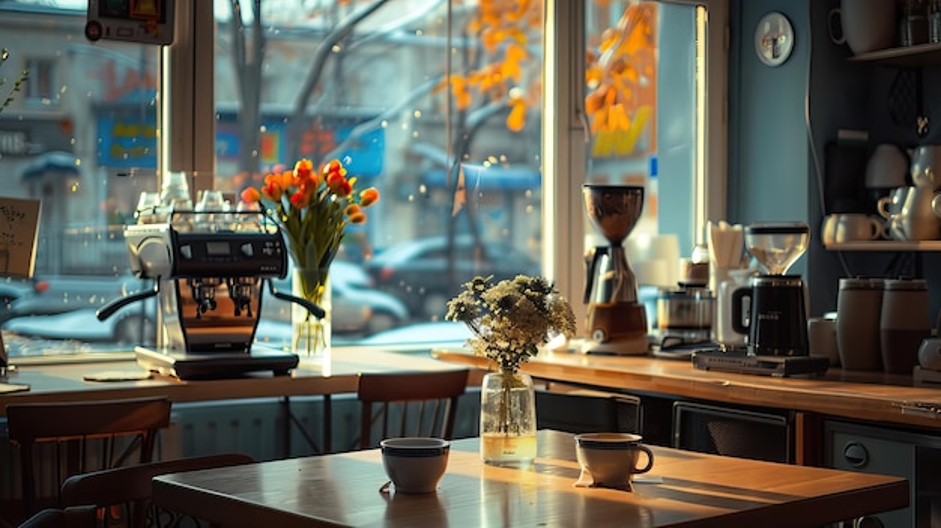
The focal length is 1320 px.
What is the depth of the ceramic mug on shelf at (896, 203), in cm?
427.9
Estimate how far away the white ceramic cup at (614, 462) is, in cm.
207.2
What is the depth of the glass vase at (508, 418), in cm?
229.5
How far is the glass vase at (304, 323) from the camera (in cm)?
377.5
